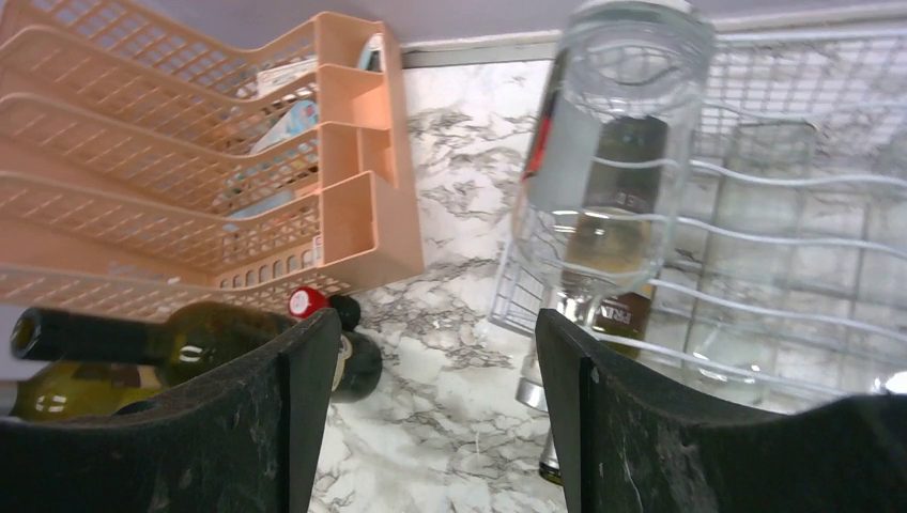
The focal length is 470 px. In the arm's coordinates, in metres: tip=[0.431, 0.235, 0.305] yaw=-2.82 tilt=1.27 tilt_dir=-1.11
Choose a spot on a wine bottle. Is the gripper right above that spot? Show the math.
Wine bottle: at (614, 140)
Where the gripper would land: (593, 391)
Offset right in the image ≈ 0.056 m
Offset up in the image ≈ 0.113 m
Image right, in the arm's axes = (cos(yaw), sin(yaw)) = (cos(-2.82), sin(-2.82)) = (-0.949, -0.316)
Image up, in the arm's axes = (-sin(yaw), cos(yaw)) = (0.316, -0.949)
Move = offset right × image right + offset up × image up = 0.056 × (-0.949, -0.316) + 0.113 × (0.316, -0.949) = (-0.017, -0.125) m
Target = tip + move = (0.431, 0.235) + (-0.017, -0.125) = (0.414, 0.110) m
Length of the move = √((-0.017)² + (-0.125)²) = 0.126 m
Lined up (within 0.02 m)? 0.126 ≥ 0.02, so no
